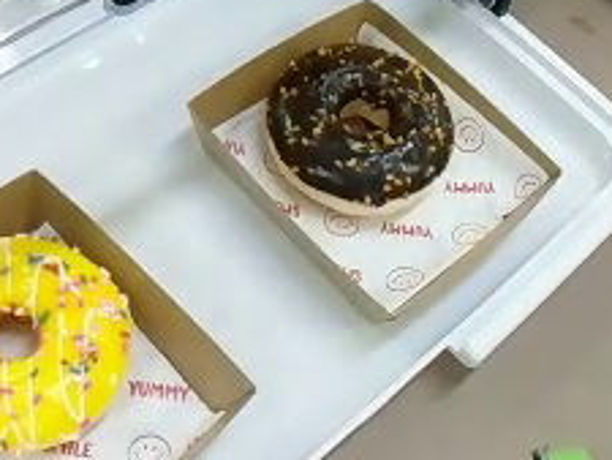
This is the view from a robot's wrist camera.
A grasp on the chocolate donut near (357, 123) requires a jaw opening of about 3.7 in.
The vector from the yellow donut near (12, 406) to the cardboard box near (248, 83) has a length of 7.9 in.
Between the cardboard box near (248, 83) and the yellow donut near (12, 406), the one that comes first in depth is the yellow donut.
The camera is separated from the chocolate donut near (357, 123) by 18.8 in.
